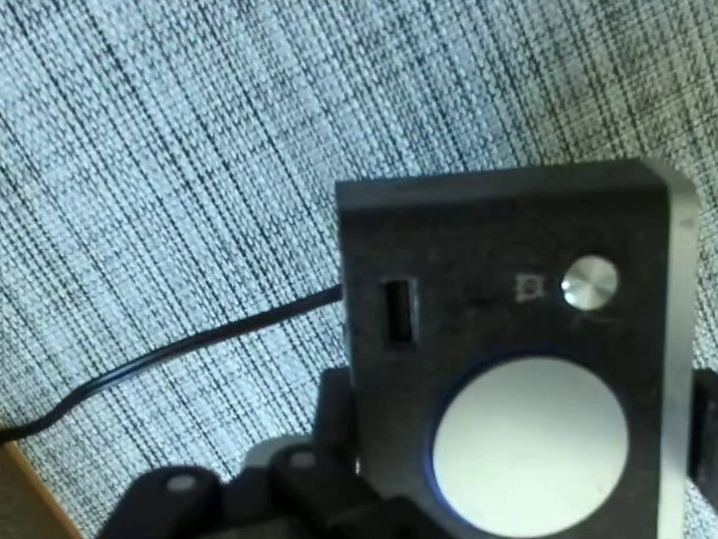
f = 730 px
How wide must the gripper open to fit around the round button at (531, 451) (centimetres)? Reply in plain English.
The width across the round button at (531, 451) works out to 3.9 centimetres.
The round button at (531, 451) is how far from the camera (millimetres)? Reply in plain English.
Measured from the camera, the round button at (531, 451) is 143 millimetres away.
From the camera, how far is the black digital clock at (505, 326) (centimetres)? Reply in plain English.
The camera sees the black digital clock at (505, 326) at a depth of 13.8 centimetres.
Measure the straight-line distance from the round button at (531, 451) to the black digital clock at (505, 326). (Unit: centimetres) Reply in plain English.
As the crow flies, the round button at (531, 451) to the black digital clock at (505, 326) is 2.6 centimetres.
